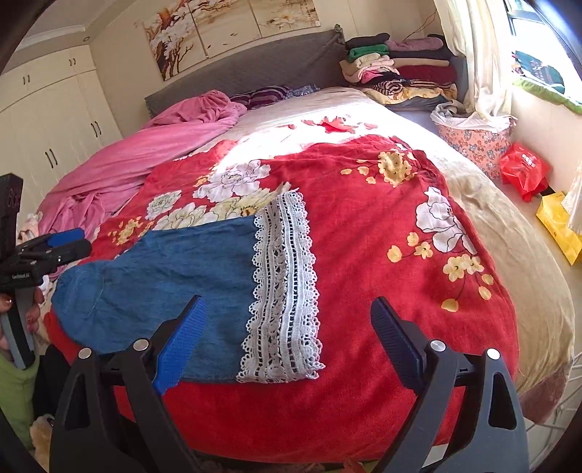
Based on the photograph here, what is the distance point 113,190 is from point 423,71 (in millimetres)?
2007

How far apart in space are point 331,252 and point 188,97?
2404 mm

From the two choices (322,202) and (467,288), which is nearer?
(467,288)

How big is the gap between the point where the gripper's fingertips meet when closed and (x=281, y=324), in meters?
0.040

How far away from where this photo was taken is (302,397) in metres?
0.137

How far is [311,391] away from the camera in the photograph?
5.46 inches

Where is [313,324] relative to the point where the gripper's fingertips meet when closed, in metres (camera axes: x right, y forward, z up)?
(0.016, 0.024, -0.026)

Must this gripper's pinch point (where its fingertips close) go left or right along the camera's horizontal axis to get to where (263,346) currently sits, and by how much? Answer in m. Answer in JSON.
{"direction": "left", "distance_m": 0.021}

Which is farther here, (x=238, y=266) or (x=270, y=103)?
(x=270, y=103)

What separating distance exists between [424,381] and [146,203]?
618 mm

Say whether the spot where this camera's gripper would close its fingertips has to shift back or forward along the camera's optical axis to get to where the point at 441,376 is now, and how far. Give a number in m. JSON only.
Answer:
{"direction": "back", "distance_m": 0.081}

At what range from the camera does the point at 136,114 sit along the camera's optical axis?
2.015 m

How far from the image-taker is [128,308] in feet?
0.770

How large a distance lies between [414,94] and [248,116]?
1172 mm

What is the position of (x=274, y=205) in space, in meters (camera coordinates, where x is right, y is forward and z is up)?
(-0.017, 0.265, 0.041)

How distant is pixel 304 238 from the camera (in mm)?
221

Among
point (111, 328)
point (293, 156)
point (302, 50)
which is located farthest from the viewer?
point (302, 50)

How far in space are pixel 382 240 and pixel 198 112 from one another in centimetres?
130.8

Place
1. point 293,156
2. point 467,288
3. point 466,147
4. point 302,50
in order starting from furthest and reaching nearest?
point 302,50, point 466,147, point 293,156, point 467,288

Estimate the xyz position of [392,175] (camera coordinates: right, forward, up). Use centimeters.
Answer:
(15.7, 30.6, 9.8)

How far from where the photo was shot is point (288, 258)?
21.4 centimetres

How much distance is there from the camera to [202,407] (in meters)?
0.145

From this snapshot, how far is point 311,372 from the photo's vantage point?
5.72 inches

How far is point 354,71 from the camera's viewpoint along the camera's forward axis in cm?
131.9

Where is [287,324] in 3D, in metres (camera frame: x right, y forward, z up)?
(-0.002, 0.157, -0.063)

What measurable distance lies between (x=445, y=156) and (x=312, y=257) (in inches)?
13.34
